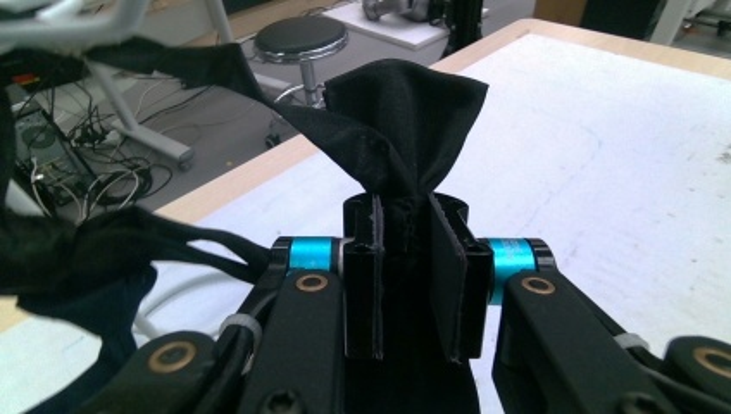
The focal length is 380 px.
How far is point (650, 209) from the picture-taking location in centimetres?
29.9

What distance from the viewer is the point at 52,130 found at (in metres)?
1.224

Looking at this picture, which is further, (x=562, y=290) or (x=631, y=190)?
(x=631, y=190)

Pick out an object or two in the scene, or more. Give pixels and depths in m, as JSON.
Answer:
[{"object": "black cloth", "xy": [406, 121], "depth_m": 0.089}]

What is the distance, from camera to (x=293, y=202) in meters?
0.336

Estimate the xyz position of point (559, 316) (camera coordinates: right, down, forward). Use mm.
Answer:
(32, 18, 62)

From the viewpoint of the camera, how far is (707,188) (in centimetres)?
31.0

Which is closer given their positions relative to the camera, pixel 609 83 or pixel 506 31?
pixel 609 83

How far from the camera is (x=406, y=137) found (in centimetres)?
8.9

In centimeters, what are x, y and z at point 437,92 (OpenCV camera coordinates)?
(1.7, -2.8, 9.1)

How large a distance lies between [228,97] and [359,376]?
1.972 meters

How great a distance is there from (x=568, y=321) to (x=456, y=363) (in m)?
0.030

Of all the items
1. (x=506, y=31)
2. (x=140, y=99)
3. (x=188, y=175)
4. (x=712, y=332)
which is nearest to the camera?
(x=712, y=332)

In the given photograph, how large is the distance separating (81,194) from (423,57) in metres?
1.660

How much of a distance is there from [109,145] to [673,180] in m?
1.855

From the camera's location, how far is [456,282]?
2.96 inches

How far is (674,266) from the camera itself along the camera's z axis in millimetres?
260

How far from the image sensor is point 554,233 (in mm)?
289
